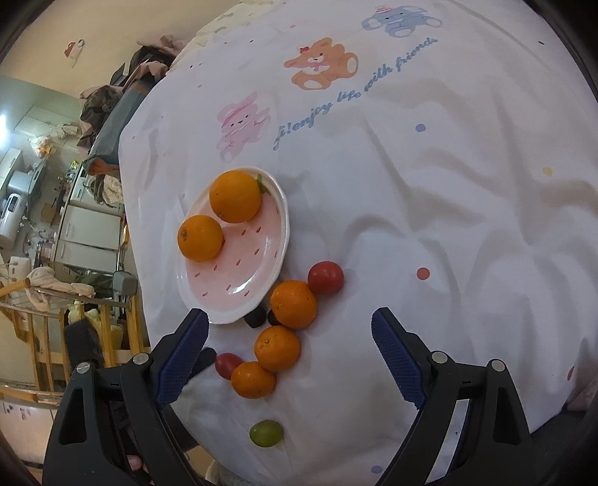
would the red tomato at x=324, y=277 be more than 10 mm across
yes

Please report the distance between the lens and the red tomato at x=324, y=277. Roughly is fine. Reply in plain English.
From the viewpoint of this photo, the red tomato at x=324, y=277 is 184 mm away.

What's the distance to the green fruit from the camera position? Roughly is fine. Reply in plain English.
The depth of the green fruit is 170 mm.

